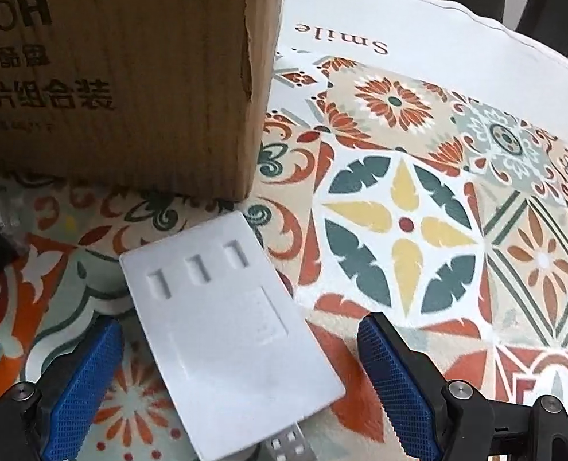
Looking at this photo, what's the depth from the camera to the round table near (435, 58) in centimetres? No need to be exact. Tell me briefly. The round table near (435, 58) sits about 27 cm away.
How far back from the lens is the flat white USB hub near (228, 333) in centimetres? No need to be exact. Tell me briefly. About 10 cm.
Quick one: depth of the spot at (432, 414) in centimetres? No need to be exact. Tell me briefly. That's 7 cm.
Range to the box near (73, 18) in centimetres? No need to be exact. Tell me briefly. Maybe 8 cm.
